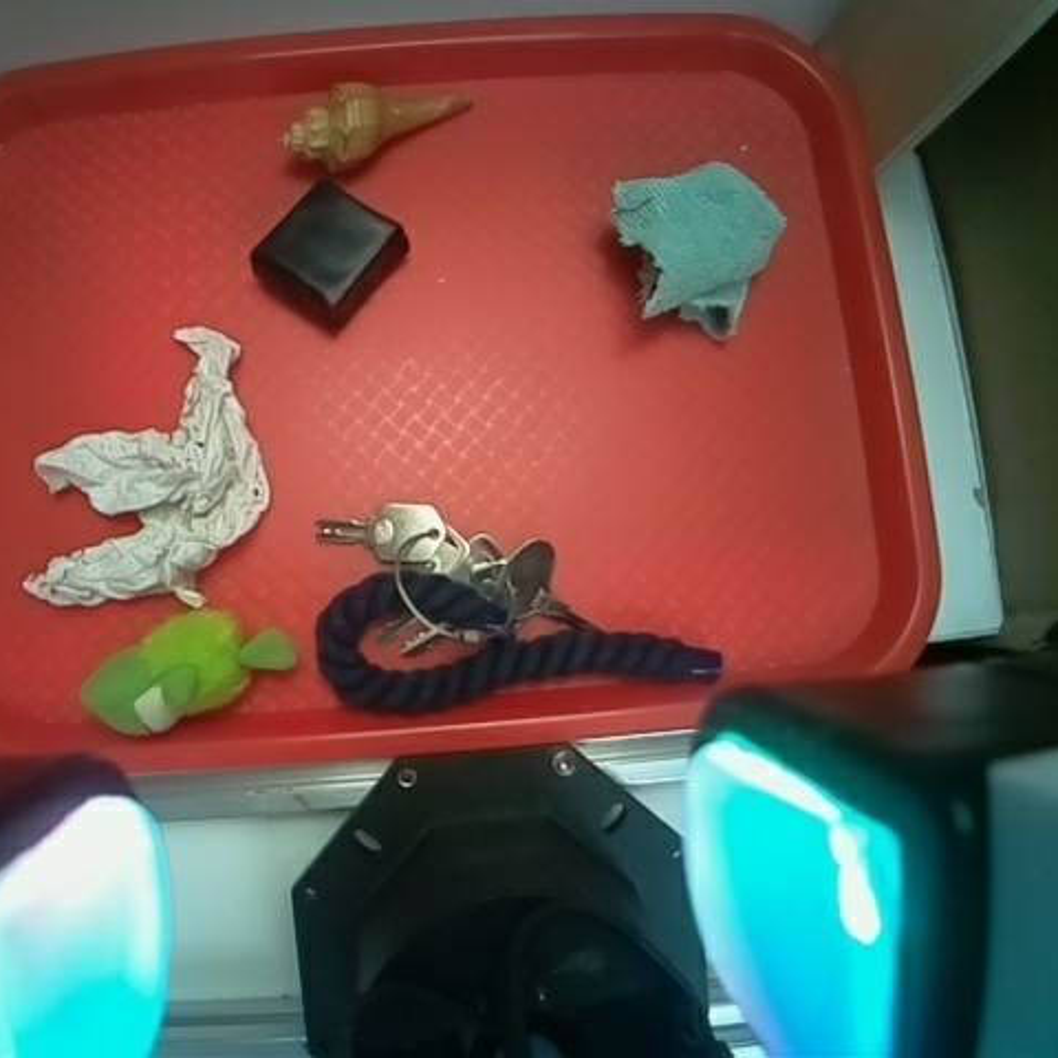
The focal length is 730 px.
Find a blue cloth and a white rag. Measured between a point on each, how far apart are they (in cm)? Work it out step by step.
Blue cloth: pixel (697, 239), depth ≈ 26.9 cm
White rag: pixel (157, 492), depth ≈ 27.4 cm
Offset in the image plane ≈ 22.5 cm
Depth offset = 27.4 - 26.9 = 0.5 cm
Straight-line distance = √(offset in the image plane² + depth offset²) = √(22.5² + 0.5²) = 22.5 cm
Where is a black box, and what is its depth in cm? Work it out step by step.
Pixel: (329, 254)
Opposite edges: (287, 301), (367, 207)
Apparent size = √((367 - 287)² + (301 - 207)²) = 123 px
Actual size ≈ 4.8 cm
Distance = focal length × actual size / apparent size = 730 × 4.8 / 123 = 28.5 cm
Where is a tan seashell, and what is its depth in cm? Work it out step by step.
Pixel: (366, 124)
Opposite edges: (356, 84), (387, 142)
Apparent size = √((387 - 356)² + (142 - 84)²) = 66 px
Actual size ≈ 2.5 cm
Distance = focal length × actual size / apparent size = 730 × 2.5 / 66 = 27.7 cm
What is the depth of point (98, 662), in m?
0.284
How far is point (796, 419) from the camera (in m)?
0.300
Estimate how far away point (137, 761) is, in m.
0.272
